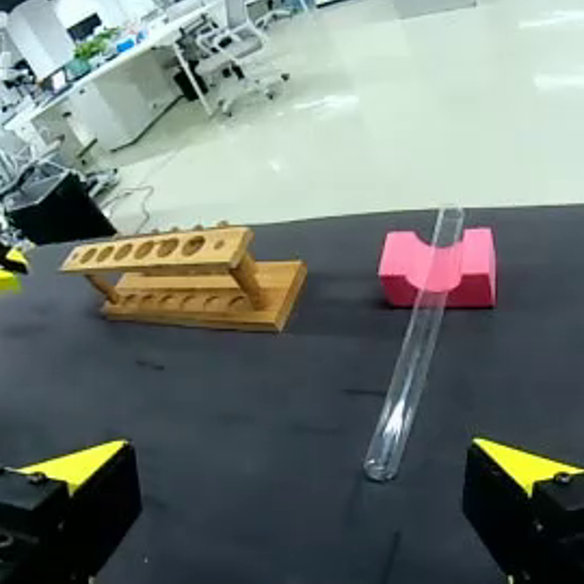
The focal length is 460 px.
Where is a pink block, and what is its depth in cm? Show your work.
Location: (463, 269)
Endpoints: (381, 267), (494, 267)
Apparent span = 494 − 381 = 113 px
Physical span ≈ 7.9 cm
Distance from the camera = focal length × physical span ÷ apparent span = 460 × 7.9 ÷ 113 = 32.2 cm
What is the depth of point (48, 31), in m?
4.902
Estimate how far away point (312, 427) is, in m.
0.299
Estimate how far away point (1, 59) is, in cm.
203.0
